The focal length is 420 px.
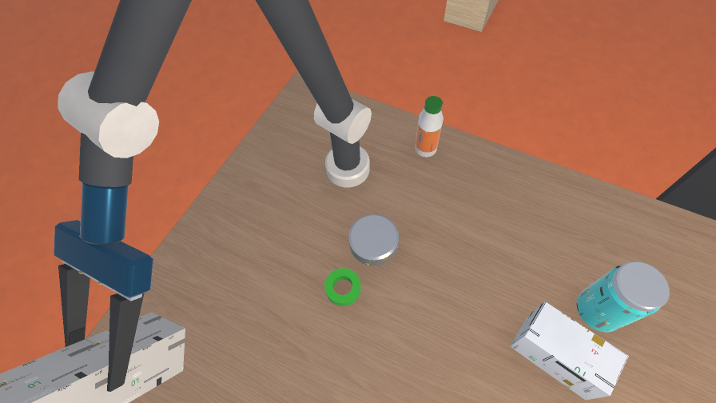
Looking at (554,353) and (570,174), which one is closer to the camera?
(554,353)

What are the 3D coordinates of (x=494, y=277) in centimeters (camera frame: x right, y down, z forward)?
(22.7, 12.7, 69.6)

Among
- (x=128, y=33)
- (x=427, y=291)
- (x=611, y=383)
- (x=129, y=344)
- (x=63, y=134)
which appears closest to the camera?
(x=128, y=33)

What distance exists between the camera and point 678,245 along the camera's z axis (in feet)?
2.34

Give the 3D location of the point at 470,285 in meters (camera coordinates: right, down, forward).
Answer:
(0.185, 0.139, 0.691)

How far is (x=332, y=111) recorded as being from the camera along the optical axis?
610 mm

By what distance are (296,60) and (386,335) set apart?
0.43m

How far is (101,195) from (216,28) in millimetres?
2096

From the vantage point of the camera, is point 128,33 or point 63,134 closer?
point 128,33

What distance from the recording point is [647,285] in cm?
55.1

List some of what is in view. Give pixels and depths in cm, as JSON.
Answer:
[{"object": "box", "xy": [570, 353], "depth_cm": 56.4}, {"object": "bottle", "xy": [429, 127], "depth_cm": 74.4}, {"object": "can", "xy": [373, 240], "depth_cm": 69.9}]

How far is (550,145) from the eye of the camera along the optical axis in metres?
1.79

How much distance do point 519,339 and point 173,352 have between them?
1.583 feet

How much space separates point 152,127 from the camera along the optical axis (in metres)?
0.44

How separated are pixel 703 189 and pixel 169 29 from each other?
156.5cm

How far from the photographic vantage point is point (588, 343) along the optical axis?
0.57 m

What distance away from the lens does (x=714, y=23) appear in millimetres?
2127

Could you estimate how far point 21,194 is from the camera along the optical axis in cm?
176.5
